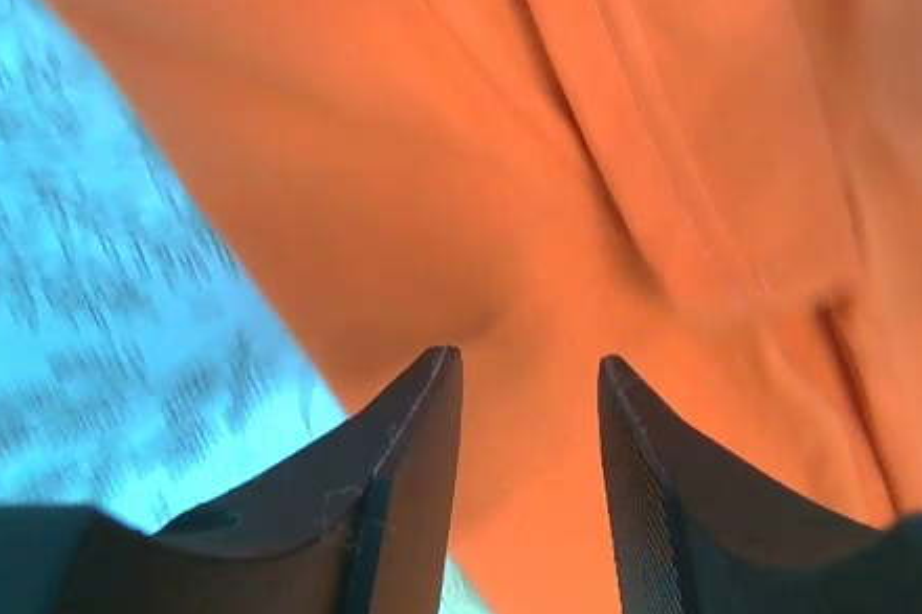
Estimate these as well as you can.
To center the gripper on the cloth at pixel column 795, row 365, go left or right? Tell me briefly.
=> Right, no doubt.
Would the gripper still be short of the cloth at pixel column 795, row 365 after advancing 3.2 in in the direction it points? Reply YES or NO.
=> NO
